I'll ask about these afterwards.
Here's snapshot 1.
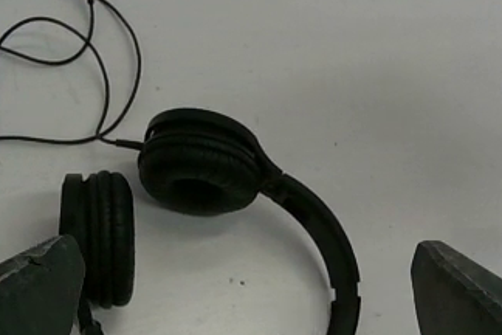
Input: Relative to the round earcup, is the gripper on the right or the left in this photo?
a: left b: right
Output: b: right
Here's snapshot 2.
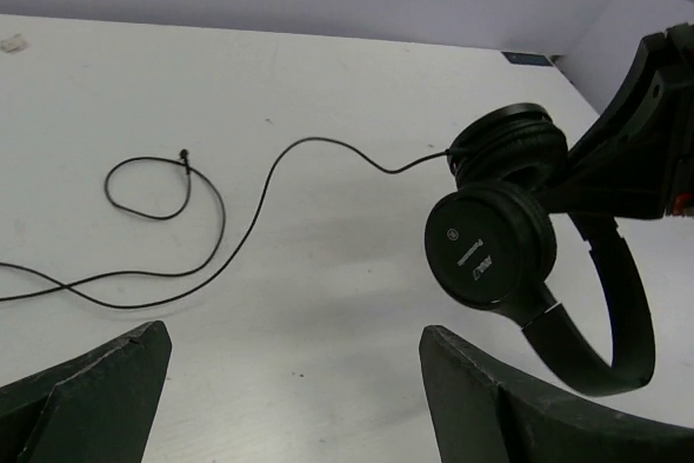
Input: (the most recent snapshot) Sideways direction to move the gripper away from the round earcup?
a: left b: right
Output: a: left
